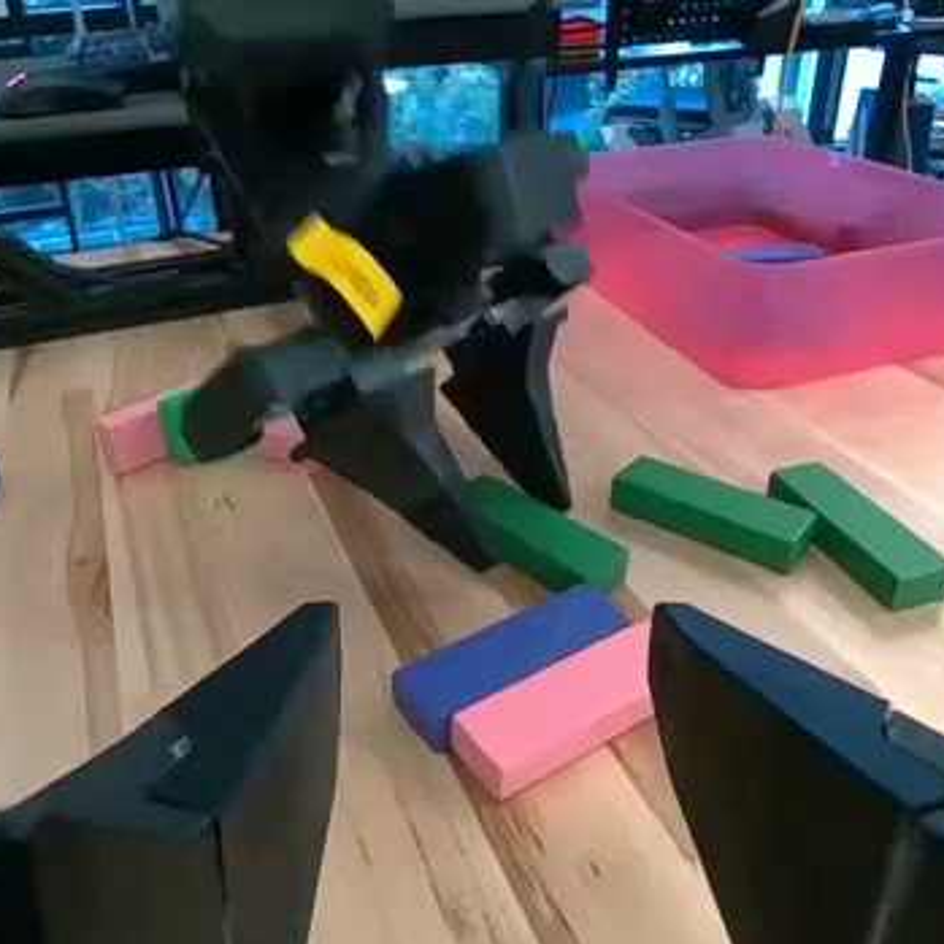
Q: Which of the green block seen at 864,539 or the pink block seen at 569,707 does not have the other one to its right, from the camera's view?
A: The green block.
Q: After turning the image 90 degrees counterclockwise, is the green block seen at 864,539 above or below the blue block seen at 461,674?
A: Above.
